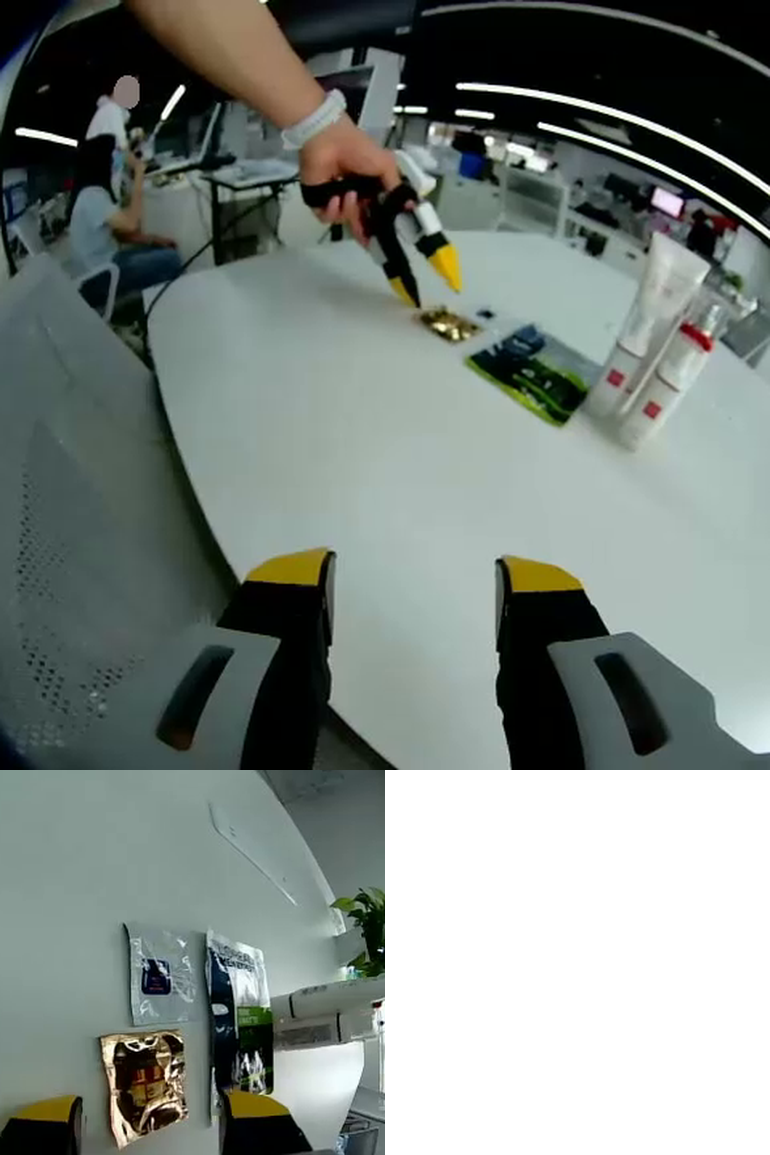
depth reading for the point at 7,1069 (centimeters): 9.3
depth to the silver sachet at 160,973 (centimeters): 17.9
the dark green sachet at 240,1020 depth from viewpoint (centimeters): 23.8
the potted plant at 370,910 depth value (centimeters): 88.6
